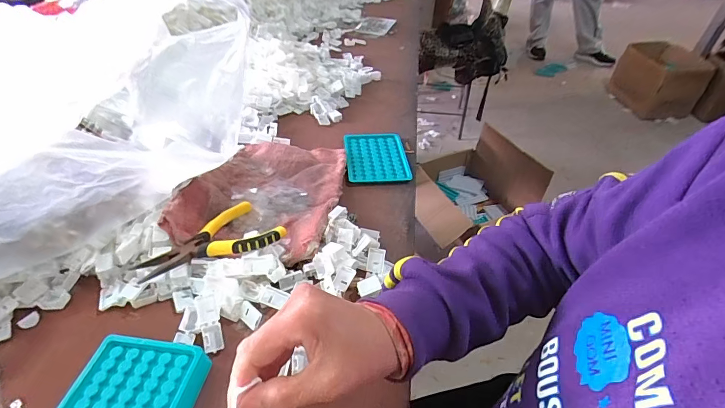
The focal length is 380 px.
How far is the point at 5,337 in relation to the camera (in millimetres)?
386

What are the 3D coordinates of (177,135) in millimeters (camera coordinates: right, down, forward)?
(-236, -87, 490)

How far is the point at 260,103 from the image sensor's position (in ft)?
2.33

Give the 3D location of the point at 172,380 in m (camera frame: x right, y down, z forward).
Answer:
(-0.163, 0.152, 0.331)

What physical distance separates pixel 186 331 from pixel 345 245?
18.9cm

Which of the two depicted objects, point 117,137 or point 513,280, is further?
point 117,137

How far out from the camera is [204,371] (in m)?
0.35

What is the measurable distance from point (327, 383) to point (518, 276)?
188 mm

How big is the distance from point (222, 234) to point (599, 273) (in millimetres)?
398

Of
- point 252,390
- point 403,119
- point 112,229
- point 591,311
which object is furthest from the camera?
point 403,119

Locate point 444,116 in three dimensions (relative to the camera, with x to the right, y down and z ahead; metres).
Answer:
(0.434, -0.463, 2.033)

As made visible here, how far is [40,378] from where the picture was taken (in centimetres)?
36.1

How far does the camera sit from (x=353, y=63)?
2.927ft

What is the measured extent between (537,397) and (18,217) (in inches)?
17.88

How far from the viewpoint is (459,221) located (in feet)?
4.50

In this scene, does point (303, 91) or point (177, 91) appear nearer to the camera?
point (177, 91)

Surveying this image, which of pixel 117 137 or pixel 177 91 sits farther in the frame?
pixel 117 137

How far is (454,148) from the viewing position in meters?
2.03

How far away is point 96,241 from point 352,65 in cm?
64.2

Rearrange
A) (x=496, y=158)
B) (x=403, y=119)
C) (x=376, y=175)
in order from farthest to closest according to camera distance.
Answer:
(x=496, y=158)
(x=403, y=119)
(x=376, y=175)

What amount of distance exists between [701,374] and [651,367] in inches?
1.06

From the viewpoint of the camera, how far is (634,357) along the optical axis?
220 mm

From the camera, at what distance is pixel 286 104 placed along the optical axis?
736mm
